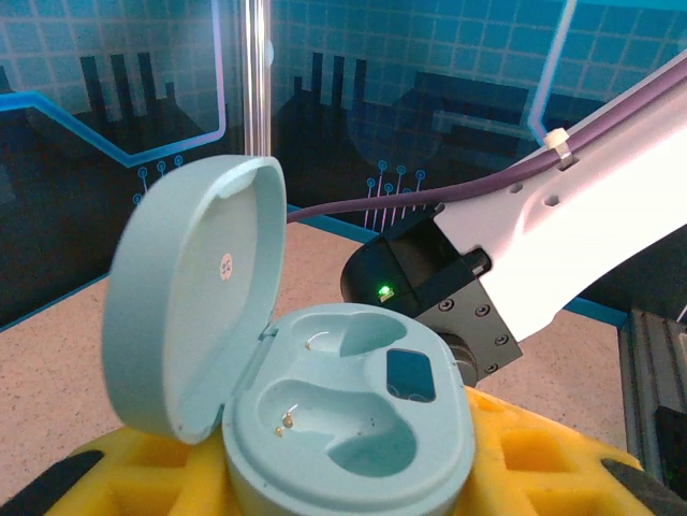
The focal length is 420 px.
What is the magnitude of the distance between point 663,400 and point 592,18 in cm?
48.5

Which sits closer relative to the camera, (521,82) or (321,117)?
(521,82)

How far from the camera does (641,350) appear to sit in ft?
1.868

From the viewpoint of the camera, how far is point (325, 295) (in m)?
0.630

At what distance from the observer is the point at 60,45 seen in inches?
19.72

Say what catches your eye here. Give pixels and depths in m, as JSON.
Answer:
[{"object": "open charging case", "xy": [344, 430], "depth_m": 0.069}]

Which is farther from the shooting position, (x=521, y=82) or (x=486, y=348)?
(x=521, y=82)

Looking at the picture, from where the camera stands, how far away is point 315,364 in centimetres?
7.6

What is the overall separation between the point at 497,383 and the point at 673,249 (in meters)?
0.343

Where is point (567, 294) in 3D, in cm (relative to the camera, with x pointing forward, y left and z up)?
(18.1, -9.7, -1.6)

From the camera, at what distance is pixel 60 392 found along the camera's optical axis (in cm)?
44.5

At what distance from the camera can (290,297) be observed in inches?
24.31

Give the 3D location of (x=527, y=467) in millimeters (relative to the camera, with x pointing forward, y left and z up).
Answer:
(67, -30, -34)

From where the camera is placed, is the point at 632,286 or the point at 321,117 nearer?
the point at 632,286

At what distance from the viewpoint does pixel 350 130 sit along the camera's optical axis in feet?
2.501

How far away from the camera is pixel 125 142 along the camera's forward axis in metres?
0.614

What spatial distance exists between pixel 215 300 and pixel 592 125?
0.171 meters

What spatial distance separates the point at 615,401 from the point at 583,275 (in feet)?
1.381
